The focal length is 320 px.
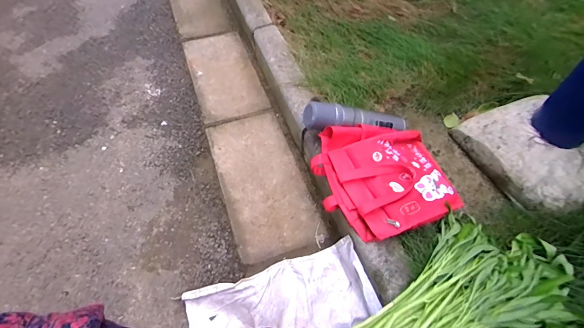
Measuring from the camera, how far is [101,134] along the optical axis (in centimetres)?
105.4

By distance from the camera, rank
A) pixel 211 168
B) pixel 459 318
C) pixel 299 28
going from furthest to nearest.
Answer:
pixel 299 28 > pixel 211 168 > pixel 459 318

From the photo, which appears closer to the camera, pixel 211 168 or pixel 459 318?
pixel 459 318

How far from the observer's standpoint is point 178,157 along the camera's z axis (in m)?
0.998

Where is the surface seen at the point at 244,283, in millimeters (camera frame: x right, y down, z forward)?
(-105, 265, 712)

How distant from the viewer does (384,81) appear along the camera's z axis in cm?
100.6

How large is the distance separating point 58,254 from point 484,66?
1.385 meters

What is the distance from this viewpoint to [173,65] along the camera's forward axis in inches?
49.52

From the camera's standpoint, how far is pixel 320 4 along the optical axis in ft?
4.313

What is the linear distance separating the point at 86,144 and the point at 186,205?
432 mm

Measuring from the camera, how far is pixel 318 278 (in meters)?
0.755

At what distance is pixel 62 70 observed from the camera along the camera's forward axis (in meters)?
1.238

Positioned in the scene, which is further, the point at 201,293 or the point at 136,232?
the point at 136,232

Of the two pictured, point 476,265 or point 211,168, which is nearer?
point 476,265

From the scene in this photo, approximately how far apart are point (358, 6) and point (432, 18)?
295 millimetres

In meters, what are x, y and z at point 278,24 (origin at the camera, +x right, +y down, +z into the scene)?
(-0.052, -0.525, 1.208)

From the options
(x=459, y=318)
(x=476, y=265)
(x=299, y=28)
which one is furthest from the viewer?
(x=299, y=28)

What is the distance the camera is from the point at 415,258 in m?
0.671

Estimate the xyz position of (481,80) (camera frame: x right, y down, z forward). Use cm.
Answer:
(61.6, -27.2, 104.2)

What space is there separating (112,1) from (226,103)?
958mm

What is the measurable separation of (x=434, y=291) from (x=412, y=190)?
221mm

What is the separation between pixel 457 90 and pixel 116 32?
1.382 meters

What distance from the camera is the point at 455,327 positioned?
0.558 metres
